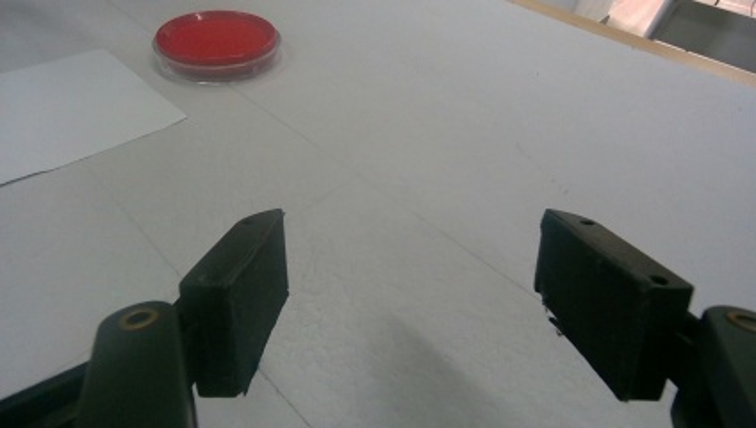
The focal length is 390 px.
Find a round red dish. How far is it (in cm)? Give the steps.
Location: (213, 43)
Edges: (154, 45), (277, 45)
Size in pixels = 277 − 154 = 123 px
Actual size ≈ 7.5 cm
Distance = focal length × actual size ÷ size in pixels = 390 × 7.5 ÷ 123 = 23.8 cm
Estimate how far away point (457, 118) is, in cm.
23.5
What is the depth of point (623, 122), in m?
0.250
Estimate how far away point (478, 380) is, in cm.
13.0
